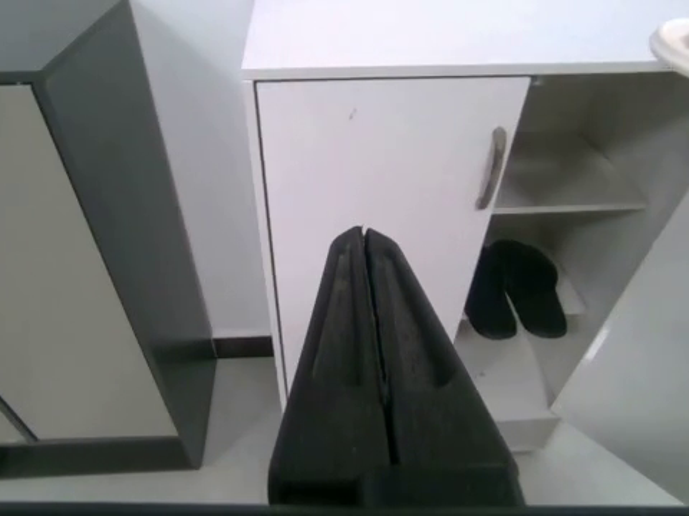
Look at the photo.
How far do you reckon the spot at pixel <96, 353> is from the spot at pixel <292, 132>, in millimetres?
=> 400
